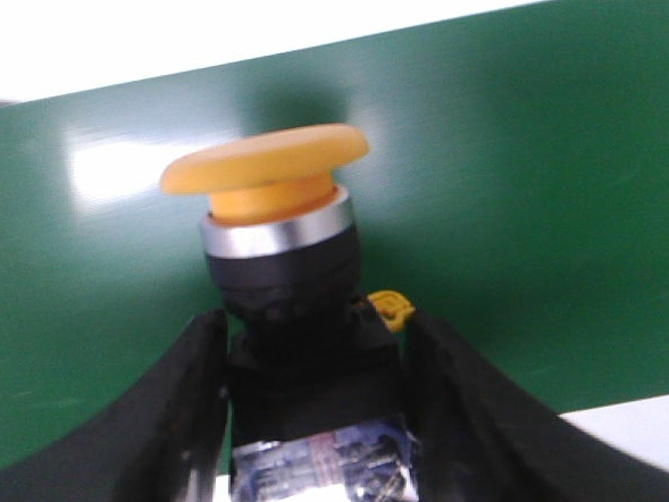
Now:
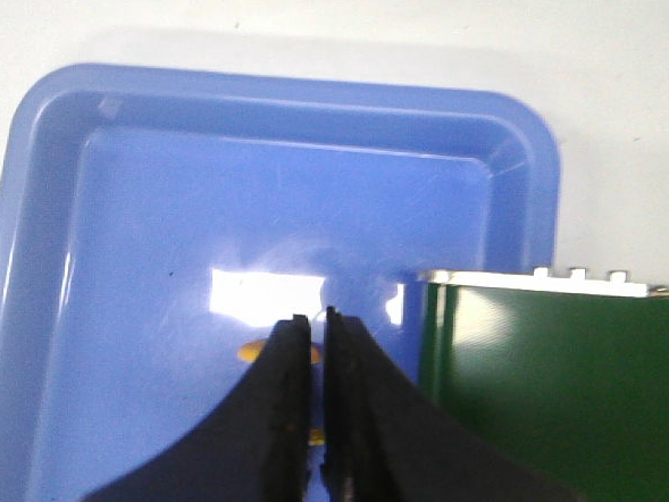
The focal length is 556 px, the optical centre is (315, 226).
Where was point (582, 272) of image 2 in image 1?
out of view
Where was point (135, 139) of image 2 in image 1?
out of view
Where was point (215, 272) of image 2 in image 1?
out of view
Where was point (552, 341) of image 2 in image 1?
out of view
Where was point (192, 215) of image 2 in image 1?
out of view
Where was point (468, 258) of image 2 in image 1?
out of view
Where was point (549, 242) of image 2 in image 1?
out of view
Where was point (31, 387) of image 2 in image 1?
out of view
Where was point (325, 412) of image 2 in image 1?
on the gripper
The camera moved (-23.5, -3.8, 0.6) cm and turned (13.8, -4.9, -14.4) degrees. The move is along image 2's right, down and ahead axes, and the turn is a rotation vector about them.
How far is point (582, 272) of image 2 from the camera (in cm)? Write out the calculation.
Same point in image 1: out of view, so can't triangulate
Depth ~ 20.9 cm
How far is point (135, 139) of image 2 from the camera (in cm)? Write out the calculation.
Same point in image 1: out of view, so can't triangulate
Depth ~ 28.6 cm
